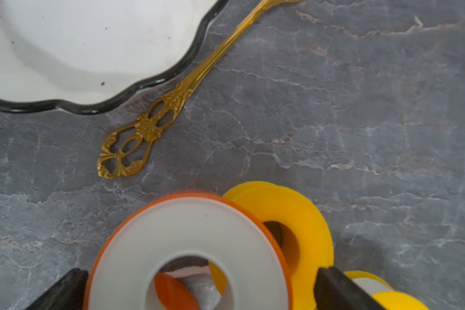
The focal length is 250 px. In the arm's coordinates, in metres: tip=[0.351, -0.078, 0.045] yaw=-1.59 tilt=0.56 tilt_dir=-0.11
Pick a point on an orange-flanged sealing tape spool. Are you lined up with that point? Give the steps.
Orange-flanged sealing tape spool: at (188, 224)
Spot straight below the gripper: (197, 243)
Offset right in the image ≈ -0.005 m
Offset up in the image ≈ 0.021 m
Image right, in the arm's axes = (cos(yaw), sin(yaw)) = (cos(-1.59), sin(-1.59)) = (-0.019, -1.000)
Image up, in the arm's axes = (-sin(yaw), cos(yaw)) = (1.000, -0.019)
Move = offset right · image right + offset up · image up = -0.005 · (-0.019, -1.000) + 0.021 · (1.000, -0.019) = (0.021, 0.005) m
Target = tip + move = (0.351, -0.078) + (0.021, 0.005) = (0.372, -0.073) m
Distance to move = √(0.021² + 0.005²) = 0.022 m
Lined up (within 0.02 m)? 0.022 ≥ 0.02, so no
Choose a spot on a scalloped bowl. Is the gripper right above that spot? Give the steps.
Scalloped bowl: at (66, 11)
Spot straight below the gripper: (197, 243)
Offset right in the image ≈ -0.071 m
Offset up in the image ≈ 0.118 m
Image right, in the arm's axes = (cos(yaw), sin(yaw)) = (cos(-1.59), sin(-1.59)) = (-0.019, -1.000)
Image up, in the arm's axes = (-sin(yaw), cos(yaw)) = (1.000, -0.019)
Move = offset right · image right + offset up · image up = -0.071 · (-0.019, -1.000) + 0.118 · (1.000, -0.019) = (0.119, 0.069) m
Target = tip + move = (0.351, -0.078) + (0.119, 0.069) = (0.470, -0.009) m
Distance to move = √(0.119² + 0.069²) = 0.138 m
Lined up (within 0.02 m)? 0.138 ≥ 0.02, so no
